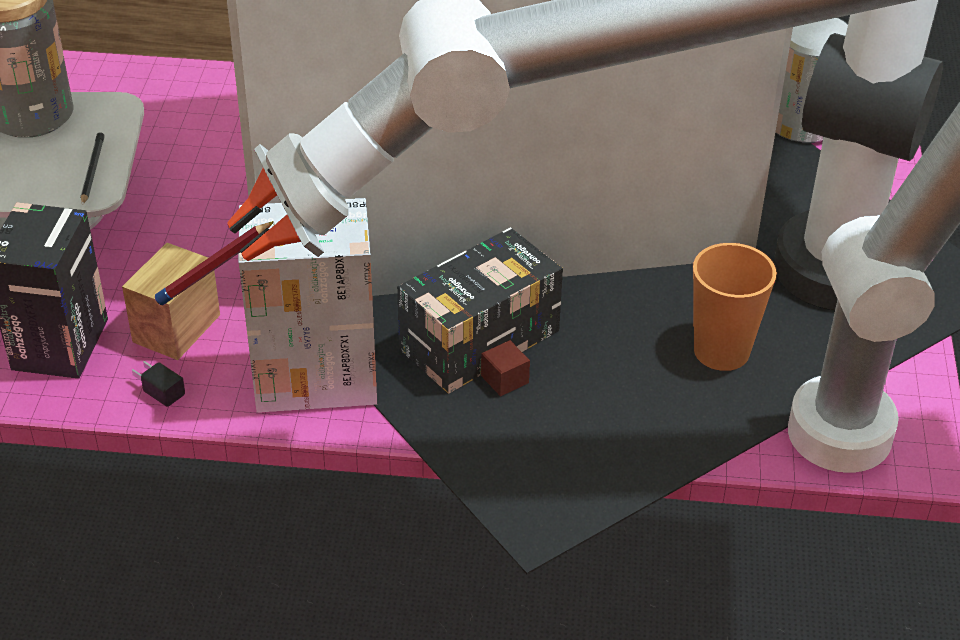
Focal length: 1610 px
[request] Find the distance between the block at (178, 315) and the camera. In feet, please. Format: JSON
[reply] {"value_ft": 4.5}
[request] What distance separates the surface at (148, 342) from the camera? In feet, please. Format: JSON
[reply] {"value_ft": 4.6}
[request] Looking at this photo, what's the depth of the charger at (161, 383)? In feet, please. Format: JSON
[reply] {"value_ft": 4.4}
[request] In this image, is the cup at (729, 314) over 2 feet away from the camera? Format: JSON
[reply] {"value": true}
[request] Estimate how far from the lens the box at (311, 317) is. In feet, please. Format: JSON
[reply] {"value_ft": 4.2}
